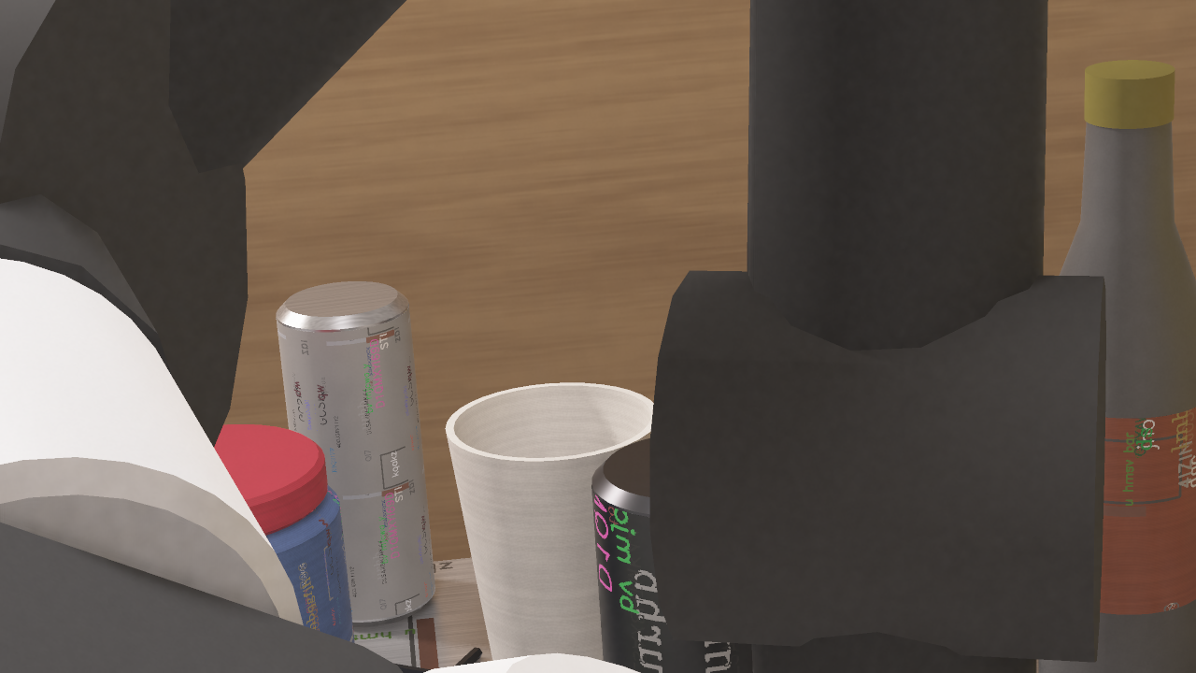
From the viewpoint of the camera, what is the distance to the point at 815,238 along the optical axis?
20.07 inches

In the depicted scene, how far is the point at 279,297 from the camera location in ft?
4.133

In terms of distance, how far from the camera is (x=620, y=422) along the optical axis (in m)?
0.852

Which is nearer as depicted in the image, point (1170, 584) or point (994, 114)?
point (994, 114)

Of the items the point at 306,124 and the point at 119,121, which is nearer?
the point at 119,121

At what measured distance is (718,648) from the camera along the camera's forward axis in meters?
0.734

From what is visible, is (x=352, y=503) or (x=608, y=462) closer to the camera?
(x=608, y=462)

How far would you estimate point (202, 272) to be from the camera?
372 mm

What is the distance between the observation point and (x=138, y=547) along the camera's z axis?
25.3 centimetres

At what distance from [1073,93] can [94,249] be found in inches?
40.16

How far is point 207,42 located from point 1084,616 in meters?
0.241

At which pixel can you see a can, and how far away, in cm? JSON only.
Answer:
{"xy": [363, 436], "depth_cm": 89.4}

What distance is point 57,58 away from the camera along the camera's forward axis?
12.68 inches

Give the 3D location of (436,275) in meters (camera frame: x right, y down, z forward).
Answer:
(-0.090, -0.034, 1.266)

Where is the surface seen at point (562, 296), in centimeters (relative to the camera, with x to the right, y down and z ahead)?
(-2.0, -2.2, 127.8)

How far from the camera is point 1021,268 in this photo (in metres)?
0.515

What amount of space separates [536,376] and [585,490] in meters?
0.498

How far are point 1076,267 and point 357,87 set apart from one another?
0.543 meters
